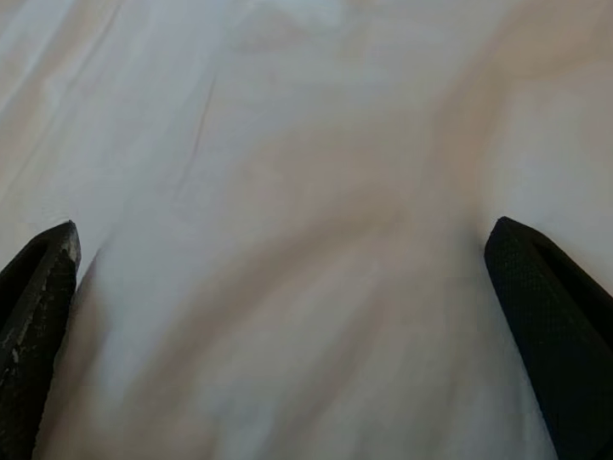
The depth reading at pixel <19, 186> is 15.1 cm.
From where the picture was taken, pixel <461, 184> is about 15.2 cm away.
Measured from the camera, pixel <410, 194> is 14.6 cm away.
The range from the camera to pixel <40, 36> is 17.3 cm.
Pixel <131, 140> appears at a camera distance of 16.5 cm.
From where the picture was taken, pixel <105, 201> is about 15.3 cm away.
